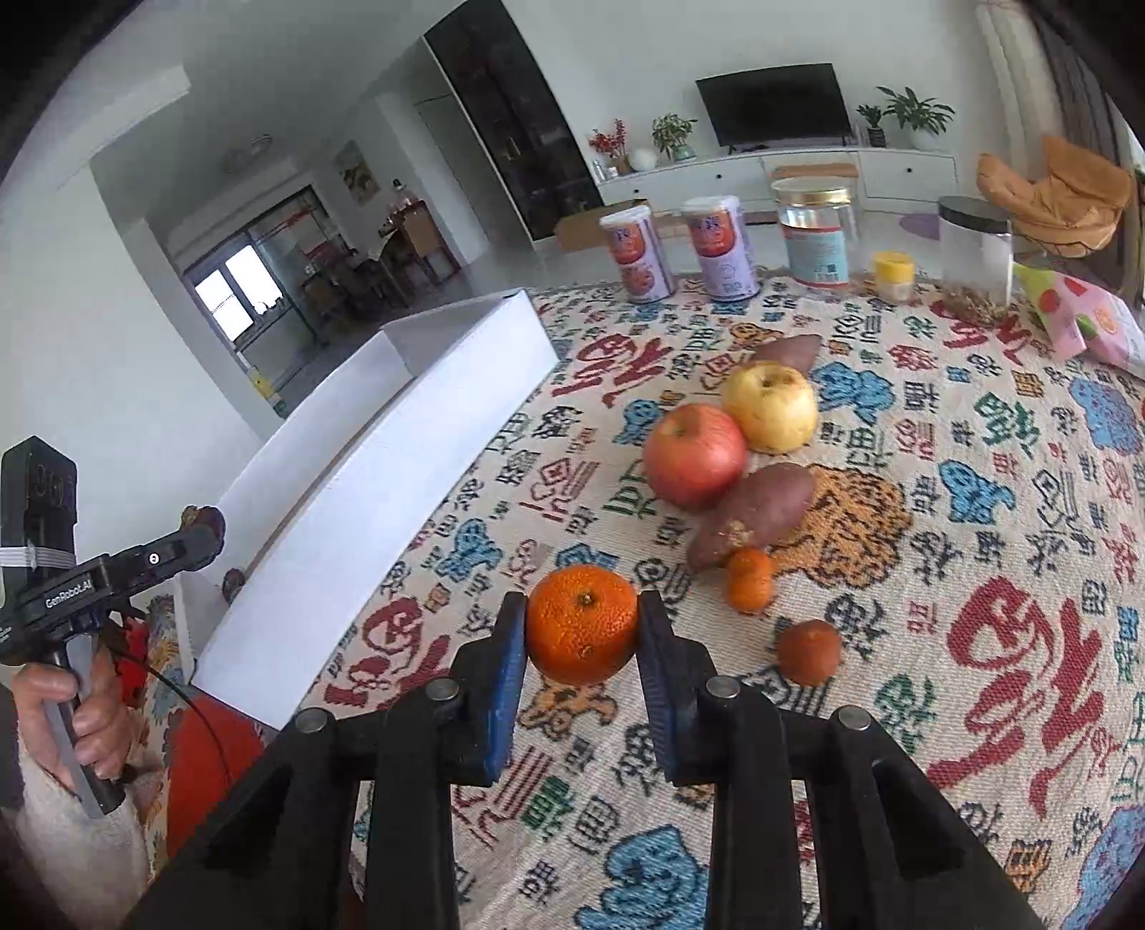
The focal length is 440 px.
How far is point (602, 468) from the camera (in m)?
0.345
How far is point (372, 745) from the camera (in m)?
0.063
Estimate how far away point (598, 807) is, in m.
0.178
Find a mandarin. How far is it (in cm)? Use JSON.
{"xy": [582, 624], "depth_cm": 10.5}
